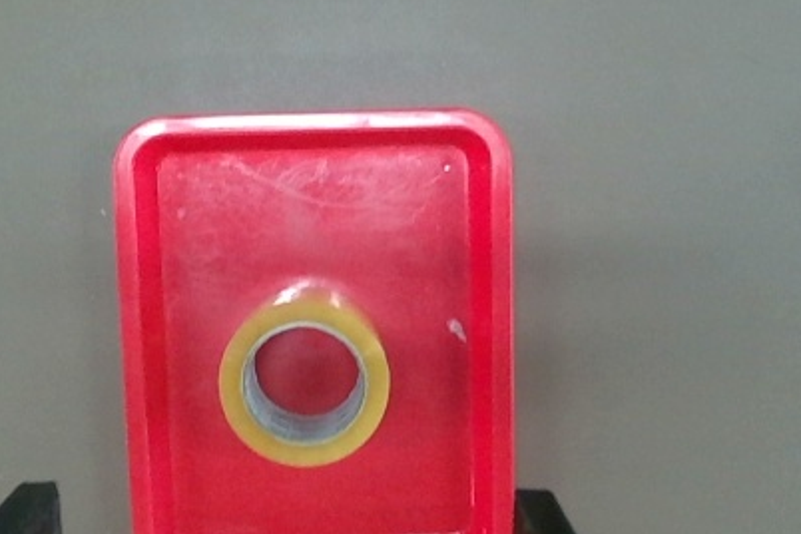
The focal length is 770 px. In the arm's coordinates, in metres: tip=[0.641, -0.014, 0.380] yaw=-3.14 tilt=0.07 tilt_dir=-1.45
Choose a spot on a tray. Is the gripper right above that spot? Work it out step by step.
Tray: pixel (178, 521)
Where the gripper would land: (328, 284)
Error right in the picture: about -0.111 m
Error up in the picture: about -0.173 m
Picture right, in the arm's axes = (cos(yaw), sin(yaw)) = (cos(-3.14), sin(-3.14)) = (-1.000, -0.002)
Picture up, in the arm's axes = (-sin(yaw), cos(yaw)) = (0.002, -1.000)
Move = error right * picture right + error up * picture up = -0.111 * (-1.000, -0.002) + (-0.173) * (0.002, -1.000) = (0.111, 0.173) m
Target = tip + move = (0.641, -0.014) + (0.111, 0.173) = (0.752, 0.159) m
Distance to move = sqrt(0.111^2 + 0.173^2) = 0.206 m
Lined up (within 0.02 m)? 0.206 >= 0.02, so no
